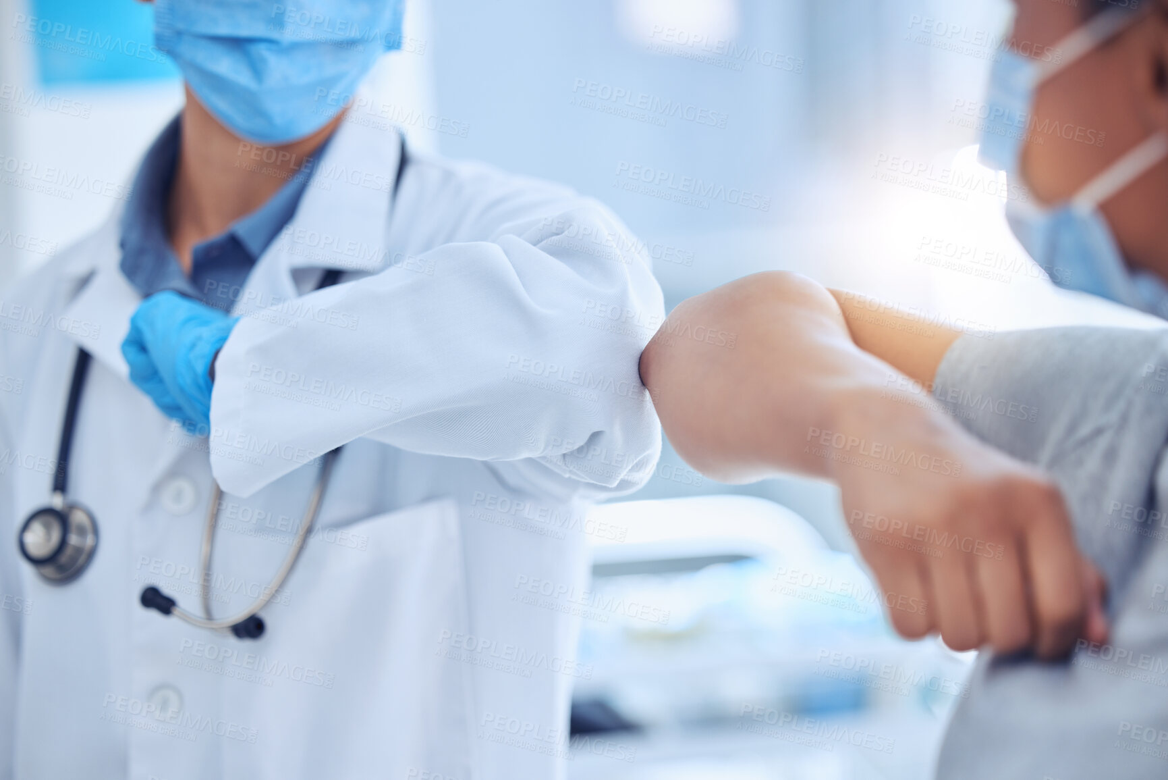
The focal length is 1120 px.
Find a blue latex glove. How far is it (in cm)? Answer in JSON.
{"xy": [177, 354], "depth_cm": 64.3}
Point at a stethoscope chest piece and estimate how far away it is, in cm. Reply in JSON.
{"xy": [59, 541], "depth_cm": 71.2}
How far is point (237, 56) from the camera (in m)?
0.74
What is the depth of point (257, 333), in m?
0.61
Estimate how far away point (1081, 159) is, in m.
0.44
